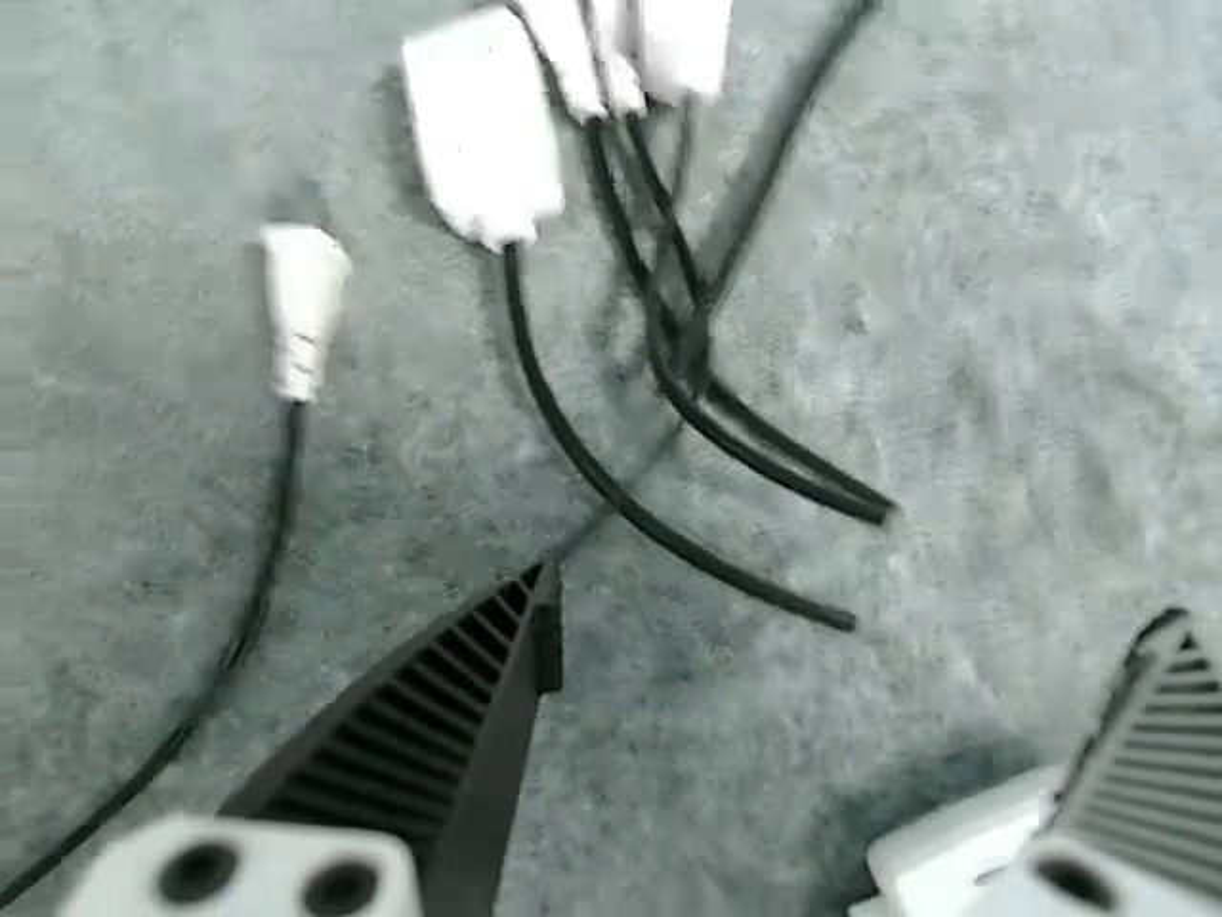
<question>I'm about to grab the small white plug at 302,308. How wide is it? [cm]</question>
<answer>1.8</answer>
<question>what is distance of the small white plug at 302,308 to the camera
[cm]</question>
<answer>19.7</answer>
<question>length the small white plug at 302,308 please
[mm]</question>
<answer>36</answer>
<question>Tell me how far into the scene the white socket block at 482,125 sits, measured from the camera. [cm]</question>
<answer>19.9</answer>
